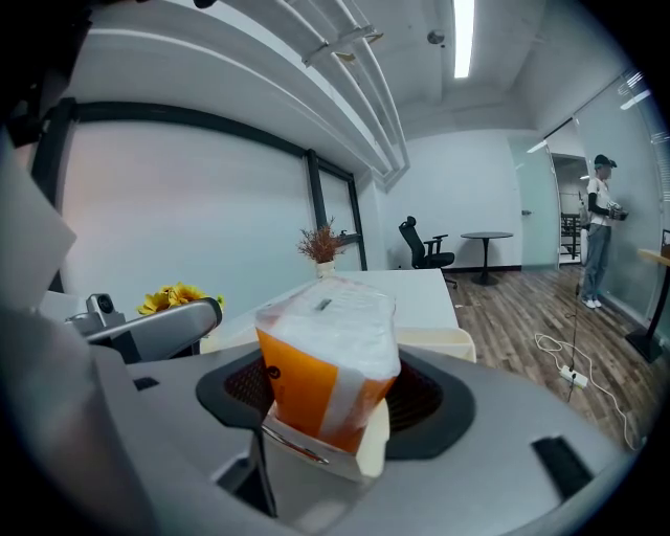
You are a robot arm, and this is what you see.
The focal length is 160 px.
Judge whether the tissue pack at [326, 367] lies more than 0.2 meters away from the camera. no
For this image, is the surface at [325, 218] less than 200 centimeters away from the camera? yes
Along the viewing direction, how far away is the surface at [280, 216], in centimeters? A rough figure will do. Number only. 112
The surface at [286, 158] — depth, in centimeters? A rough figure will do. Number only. 117
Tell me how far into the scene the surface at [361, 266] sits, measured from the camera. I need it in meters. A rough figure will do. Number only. 2.25
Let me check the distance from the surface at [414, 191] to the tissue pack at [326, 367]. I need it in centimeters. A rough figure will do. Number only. 330
